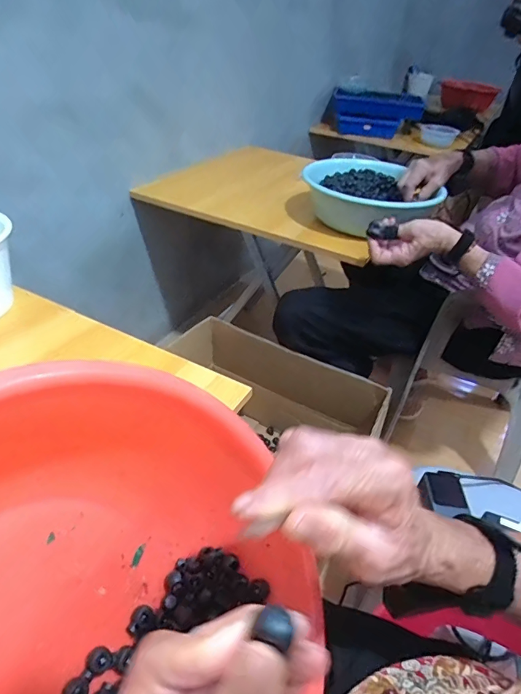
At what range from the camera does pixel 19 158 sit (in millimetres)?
799

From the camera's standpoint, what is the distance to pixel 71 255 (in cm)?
95.0

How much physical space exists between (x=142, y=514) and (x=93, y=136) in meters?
0.828

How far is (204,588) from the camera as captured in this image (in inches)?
14.97

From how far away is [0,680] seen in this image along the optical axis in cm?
29.3

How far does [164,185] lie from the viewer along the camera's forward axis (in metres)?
1.080

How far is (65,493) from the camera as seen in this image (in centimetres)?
35.4

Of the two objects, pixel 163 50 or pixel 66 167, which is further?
pixel 163 50

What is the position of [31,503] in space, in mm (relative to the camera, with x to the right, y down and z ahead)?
(-176, 120, 337)

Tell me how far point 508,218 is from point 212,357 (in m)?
0.684

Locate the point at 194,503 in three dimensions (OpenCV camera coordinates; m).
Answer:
(-0.060, 0.142, 0.400)

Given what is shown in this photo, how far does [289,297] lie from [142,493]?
0.645 m

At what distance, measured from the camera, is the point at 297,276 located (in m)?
1.393

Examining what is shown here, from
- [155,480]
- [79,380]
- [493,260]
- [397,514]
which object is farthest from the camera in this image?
[493,260]

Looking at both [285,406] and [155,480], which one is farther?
[285,406]

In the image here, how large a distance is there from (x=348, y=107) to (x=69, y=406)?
67.41 inches

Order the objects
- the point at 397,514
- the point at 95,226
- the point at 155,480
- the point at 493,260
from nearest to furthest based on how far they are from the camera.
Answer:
the point at 397,514 → the point at 155,480 → the point at 493,260 → the point at 95,226

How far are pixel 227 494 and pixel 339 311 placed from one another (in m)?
0.566

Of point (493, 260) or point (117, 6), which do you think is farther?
point (117, 6)

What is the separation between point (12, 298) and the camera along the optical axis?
0.634m

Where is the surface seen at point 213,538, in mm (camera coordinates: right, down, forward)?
(-44, 178, 410)

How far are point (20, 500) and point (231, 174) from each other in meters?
1.024

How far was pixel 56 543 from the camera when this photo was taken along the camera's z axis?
339 mm
